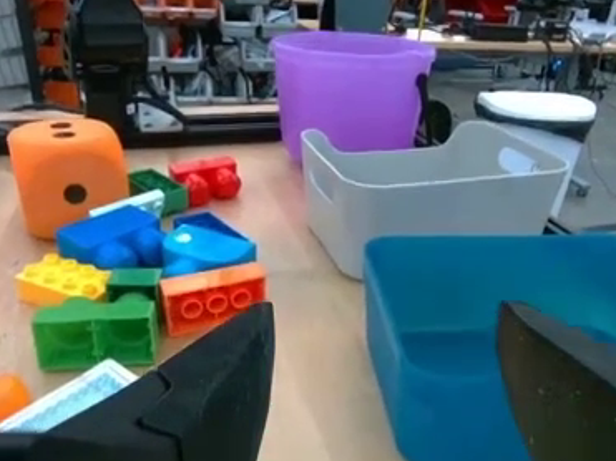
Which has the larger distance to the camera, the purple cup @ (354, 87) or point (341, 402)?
the purple cup @ (354, 87)
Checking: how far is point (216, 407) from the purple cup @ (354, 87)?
0.484 meters
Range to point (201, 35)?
2.221 meters
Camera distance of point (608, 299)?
0.343 meters
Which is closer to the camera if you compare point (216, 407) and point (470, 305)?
point (216, 407)
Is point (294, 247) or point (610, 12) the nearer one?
point (294, 247)
